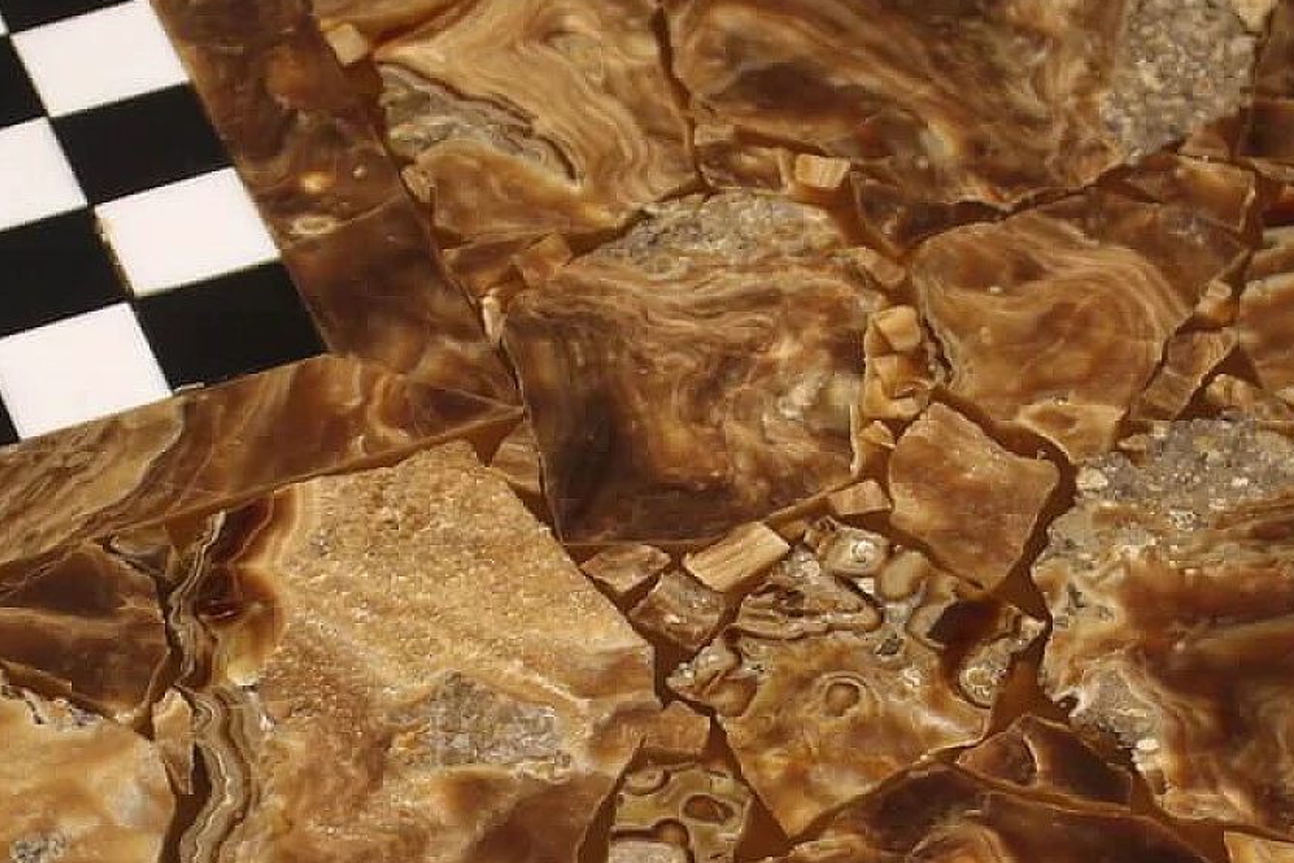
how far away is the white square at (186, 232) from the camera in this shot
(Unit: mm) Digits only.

928

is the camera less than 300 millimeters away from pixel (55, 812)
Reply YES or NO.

NO.

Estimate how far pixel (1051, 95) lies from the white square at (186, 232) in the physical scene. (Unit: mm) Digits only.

207

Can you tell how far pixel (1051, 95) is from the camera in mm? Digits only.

953

